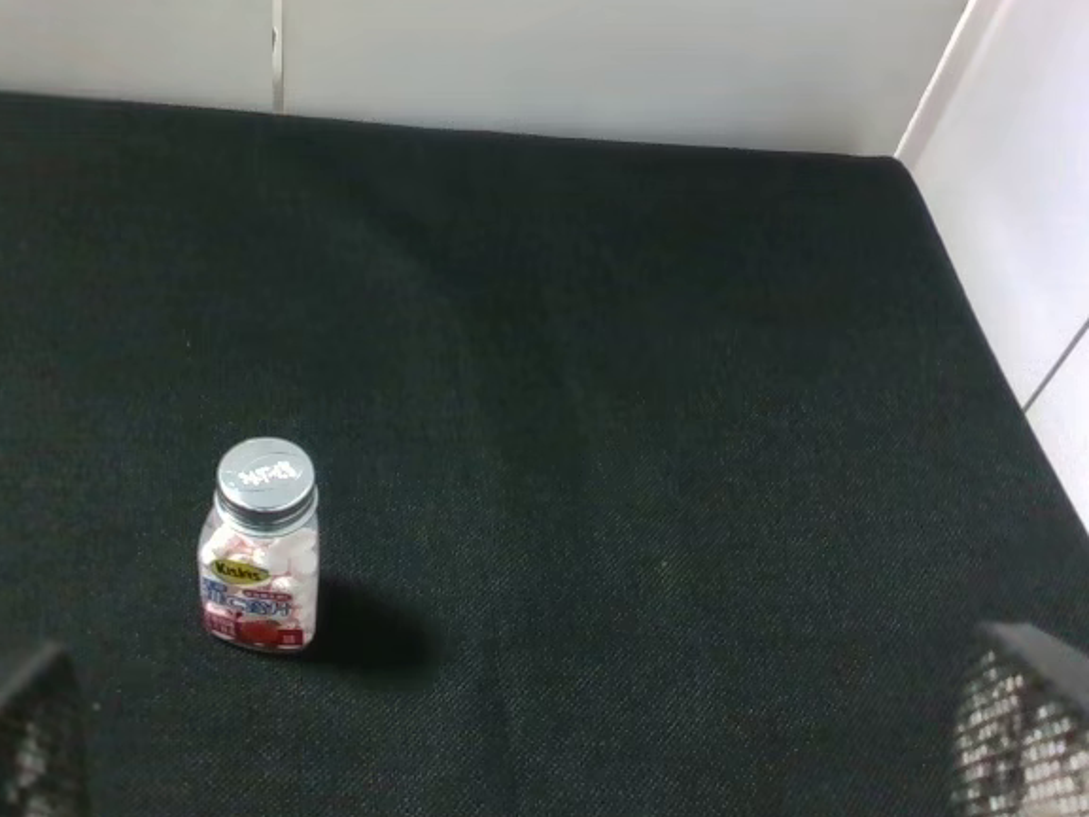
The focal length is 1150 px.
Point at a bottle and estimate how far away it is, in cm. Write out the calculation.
Position in the image: (259, 541)
Edges: (199, 545), (318, 545)
Size in the image = 318 - 199 = 119 px
Actual size ≈ 4.0 cm
Distance = focal length · actual size / size in the image = 1150 · 4.0 / 119 = 38.7 cm
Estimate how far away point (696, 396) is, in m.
0.547
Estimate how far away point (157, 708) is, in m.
0.399
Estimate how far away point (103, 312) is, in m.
0.522
